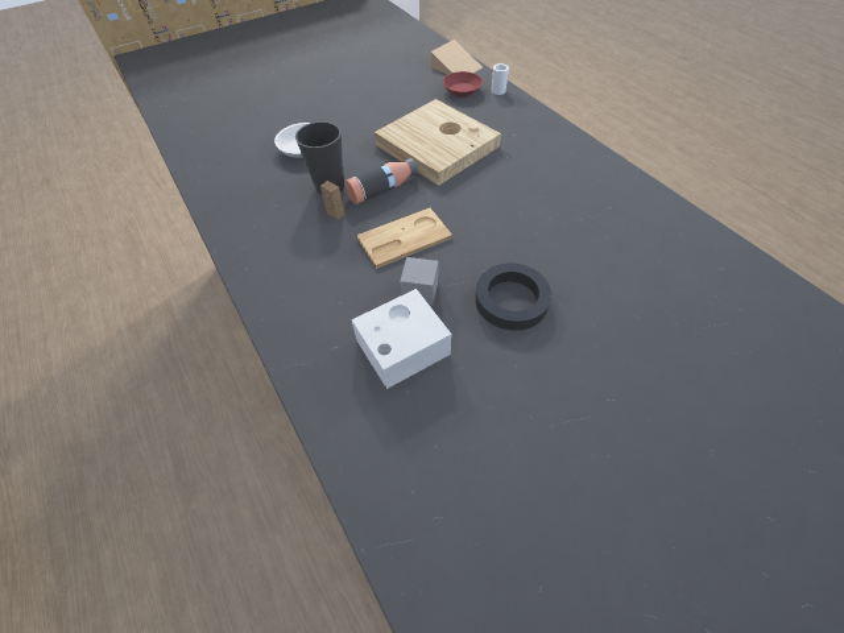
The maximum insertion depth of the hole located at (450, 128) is 1.0 inches.
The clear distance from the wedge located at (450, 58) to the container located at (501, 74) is 3.2 inches.
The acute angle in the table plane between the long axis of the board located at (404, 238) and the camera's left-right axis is 28°.
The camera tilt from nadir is 36°.
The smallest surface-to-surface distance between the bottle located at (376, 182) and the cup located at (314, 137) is 0.6 inches.
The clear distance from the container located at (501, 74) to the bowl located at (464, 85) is 0.9 inches.
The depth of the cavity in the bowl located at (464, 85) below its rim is 0.7 inches.
